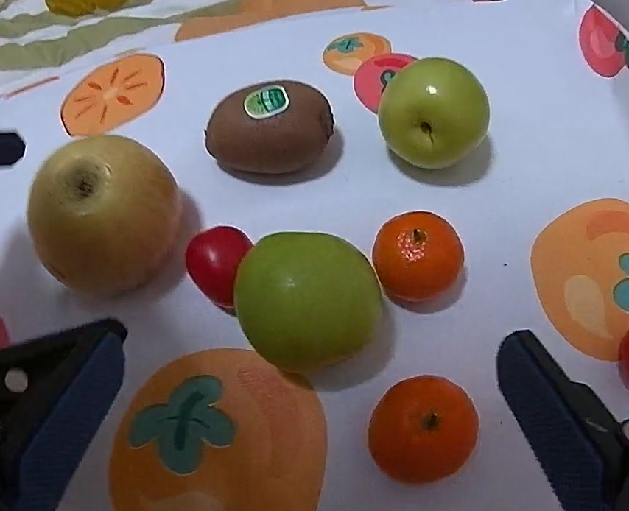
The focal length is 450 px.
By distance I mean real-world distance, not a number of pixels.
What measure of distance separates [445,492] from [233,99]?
19.9 cm

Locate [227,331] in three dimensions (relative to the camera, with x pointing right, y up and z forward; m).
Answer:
(-0.037, -0.033, 0.190)

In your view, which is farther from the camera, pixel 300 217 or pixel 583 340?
pixel 300 217

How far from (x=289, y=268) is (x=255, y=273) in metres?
0.012

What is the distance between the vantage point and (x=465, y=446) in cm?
13.7

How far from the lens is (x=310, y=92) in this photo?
0.684 ft

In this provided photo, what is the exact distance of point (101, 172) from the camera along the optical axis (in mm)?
167

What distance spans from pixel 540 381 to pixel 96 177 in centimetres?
16.9

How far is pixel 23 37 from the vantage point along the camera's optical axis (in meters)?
0.661

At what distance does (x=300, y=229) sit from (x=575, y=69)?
217 millimetres

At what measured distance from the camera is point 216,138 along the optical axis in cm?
21.3

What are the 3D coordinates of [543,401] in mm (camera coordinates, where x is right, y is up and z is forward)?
(50, -33, 87)

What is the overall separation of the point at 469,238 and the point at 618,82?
0.160m

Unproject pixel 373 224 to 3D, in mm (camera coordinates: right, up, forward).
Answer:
(28, 14, 210)

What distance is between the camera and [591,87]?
0.787 feet

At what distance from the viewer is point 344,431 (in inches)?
6.52

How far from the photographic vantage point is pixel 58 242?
6.41 inches

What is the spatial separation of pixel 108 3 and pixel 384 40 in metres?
0.672

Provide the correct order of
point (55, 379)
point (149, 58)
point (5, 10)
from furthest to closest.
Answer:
point (5, 10)
point (149, 58)
point (55, 379)

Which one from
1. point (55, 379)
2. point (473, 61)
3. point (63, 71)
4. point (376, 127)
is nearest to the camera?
point (55, 379)

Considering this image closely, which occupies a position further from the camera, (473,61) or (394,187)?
(473,61)

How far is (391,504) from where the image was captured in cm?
15.0

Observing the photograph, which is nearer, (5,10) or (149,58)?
(149,58)
